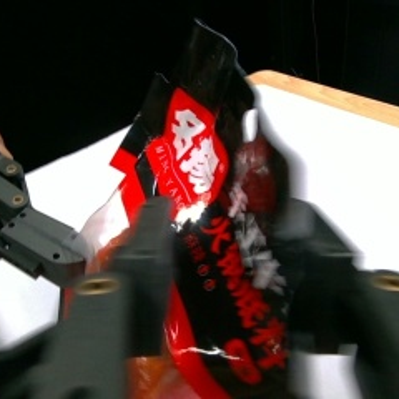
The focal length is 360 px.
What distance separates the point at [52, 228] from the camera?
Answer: 16.1 centimeters
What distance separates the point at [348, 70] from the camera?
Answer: 147.8 centimeters
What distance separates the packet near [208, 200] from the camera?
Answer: 10.1 centimeters
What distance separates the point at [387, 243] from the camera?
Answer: 30.2 centimeters
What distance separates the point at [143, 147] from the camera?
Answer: 14.1 centimeters
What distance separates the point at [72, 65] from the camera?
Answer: 106.0 centimeters
